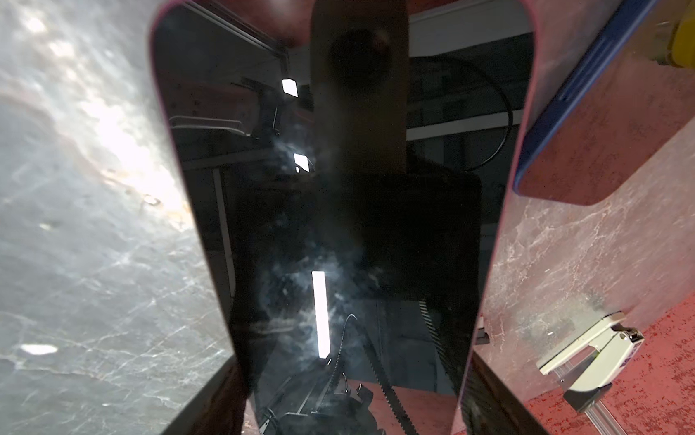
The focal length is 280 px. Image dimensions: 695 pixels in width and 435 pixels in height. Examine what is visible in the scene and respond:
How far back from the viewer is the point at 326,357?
8.6 cm

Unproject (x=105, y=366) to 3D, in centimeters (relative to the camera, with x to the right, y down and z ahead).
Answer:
(-9.8, 5.6, 11.5)

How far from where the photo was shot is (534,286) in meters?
0.202

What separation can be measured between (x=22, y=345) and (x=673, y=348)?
2.534 ft

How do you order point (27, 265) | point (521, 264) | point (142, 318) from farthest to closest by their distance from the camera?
point (521, 264) → point (142, 318) → point (27, 265)

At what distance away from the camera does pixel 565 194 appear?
0.120m

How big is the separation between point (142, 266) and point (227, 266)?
0.122ft

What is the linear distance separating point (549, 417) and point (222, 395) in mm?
895

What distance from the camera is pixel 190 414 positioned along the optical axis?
7.1 centimetres

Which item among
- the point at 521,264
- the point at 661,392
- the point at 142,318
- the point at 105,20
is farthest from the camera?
the point at 661,392

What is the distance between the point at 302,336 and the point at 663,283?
455mm

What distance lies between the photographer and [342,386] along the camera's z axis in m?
0.092

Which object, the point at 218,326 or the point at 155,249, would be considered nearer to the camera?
the point at 155,249

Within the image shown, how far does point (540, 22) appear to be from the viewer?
7.4cm

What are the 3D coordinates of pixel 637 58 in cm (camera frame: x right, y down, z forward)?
(8.8, -4.5, 8.1)

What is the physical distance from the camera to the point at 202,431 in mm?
70

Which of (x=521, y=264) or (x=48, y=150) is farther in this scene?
(x=521, y=264)

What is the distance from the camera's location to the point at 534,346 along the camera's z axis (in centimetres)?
32.8

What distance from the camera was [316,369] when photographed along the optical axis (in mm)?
88

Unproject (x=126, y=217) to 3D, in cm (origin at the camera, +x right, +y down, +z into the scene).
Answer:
(-6.0, 0.0, 7.6)

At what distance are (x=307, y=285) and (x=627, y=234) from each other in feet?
0.782

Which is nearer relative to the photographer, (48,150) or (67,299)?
(48,150)

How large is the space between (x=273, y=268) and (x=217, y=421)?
0.042 m
